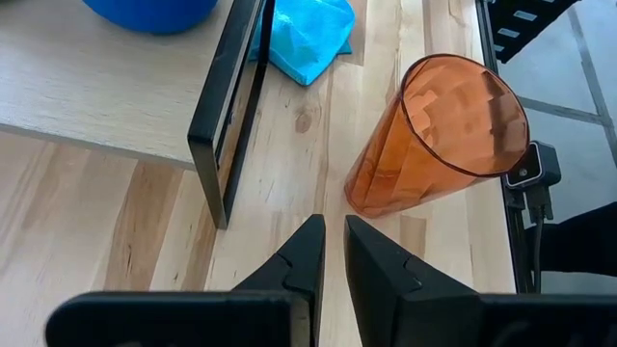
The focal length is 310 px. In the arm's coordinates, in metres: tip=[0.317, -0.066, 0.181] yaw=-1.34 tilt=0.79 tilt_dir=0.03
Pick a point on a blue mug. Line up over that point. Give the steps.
Blue mug: pixel (147, 15)
Spot straight below the gripper: (280, 282)
Offset right in the picture ≈ -0.094 m
Offset up in the picture ≈ 0.119 m
Picture right, in the arm's axes = (cos(yaw), sin(yaw)) = (cos(-1.34), sin(-1.34)) = (0.229, -0.973)
Picture up, in the arm's axes = (-sin(yaw), cos(yaw)) = (0.973, 0.229)
Move = offset right × picture right + offset up × picture up = -0.094 × (0.229, -0.973) + 0.119 × (0.973, 0.229) = (0.094, 0.119) m
Goal = tip + move = (0.317, -0.066) + (0.094, 0.119) = (0.411, 0.053) m
Distance to move = √(0.094² + 0.119²) = 0.152 m
Lined up to begin with (within 0.02 m)? 0.152 ≥ 0.02, so no
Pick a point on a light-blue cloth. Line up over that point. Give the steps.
Light-blue cloth: pixel (313, 22)
Spot straight below the gripper: (280, 282)
Offset right in the picture ≈ 0.028 m
Offset up in the picture ≈ 0.313 m
Picture right, in the arm's axes = (cos(yaw), sin(yaw)) = (cos(-1.34), sin(-1.34)) = (0.229, -0.973)
Picture up, in the arm's axes = (-sin(yaw), cos(yaw)) = (0.973, 0.229)
Move = offset right × picture right + offset up × picture up = 0.028 × (0.229, -0.973) + 0.313 × (0.973, 0.229) = (0.311, 0.044) m
Goal = tip + move = (0.317, -0.066) + (0.311, 0.044) = (0.628, -0.022) m
Distance to move = √(0.311² + 0.044²) = 0.314 m
Lined up to begin with (within 0.02 m)? 0.314 ≥ 0.02, so no
